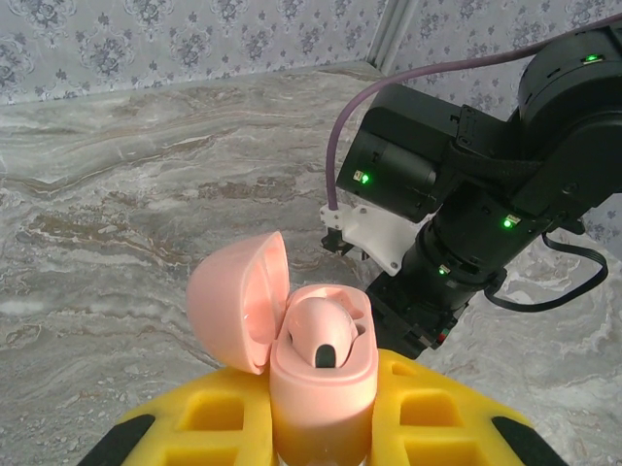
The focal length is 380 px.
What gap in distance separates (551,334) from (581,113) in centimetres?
35.6

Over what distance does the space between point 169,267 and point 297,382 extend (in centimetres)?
32.2

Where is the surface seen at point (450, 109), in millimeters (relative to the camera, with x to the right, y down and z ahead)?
(78, -69, 210)

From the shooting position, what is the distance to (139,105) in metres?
0.491

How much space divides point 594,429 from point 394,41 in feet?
2.423

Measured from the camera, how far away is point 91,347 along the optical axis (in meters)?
0.293

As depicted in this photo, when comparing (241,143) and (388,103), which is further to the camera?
(241,143)

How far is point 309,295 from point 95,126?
467mm

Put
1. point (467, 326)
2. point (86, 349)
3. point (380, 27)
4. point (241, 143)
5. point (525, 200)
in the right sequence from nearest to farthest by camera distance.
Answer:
point (525, 200), point (86, 349), point (467, 326), point (241, 143), point (380, 27)

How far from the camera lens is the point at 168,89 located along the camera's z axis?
1.743ft

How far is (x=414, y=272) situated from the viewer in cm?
26.0

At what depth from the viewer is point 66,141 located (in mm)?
419

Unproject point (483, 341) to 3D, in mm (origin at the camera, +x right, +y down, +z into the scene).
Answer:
(183, 114, 398)

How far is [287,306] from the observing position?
0.254 ft

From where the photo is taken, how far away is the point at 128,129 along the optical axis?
458 mm

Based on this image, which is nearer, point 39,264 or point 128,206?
point 39,264

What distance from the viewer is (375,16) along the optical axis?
754 millimetres

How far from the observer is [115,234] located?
362mm

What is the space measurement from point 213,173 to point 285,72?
0.306 metres

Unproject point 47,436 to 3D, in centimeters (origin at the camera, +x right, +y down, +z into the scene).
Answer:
(-17.4, 13.5, 25.1)

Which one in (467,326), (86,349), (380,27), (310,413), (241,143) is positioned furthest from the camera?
(380,27)

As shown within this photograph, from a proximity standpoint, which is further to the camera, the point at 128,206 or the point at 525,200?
the point at 128,206

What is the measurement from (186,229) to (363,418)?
0.354 m
